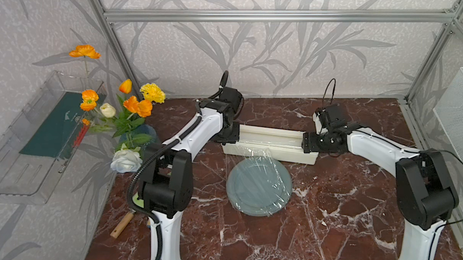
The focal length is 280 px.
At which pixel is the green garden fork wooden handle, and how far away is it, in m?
(125, 219), 0.868 m
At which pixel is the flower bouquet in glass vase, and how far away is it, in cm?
(129, 124), 85.4 cm
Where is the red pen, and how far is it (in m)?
(82, 133), 0.708 m
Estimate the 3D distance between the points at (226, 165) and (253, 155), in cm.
11.2
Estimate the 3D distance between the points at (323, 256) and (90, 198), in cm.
76.2
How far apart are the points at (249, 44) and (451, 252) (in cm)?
94.5
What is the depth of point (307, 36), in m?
1.056
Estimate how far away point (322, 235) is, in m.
0.861
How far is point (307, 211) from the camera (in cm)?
90.9
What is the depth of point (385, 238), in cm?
85.9
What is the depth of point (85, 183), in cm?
90.0
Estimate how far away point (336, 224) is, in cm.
88.1
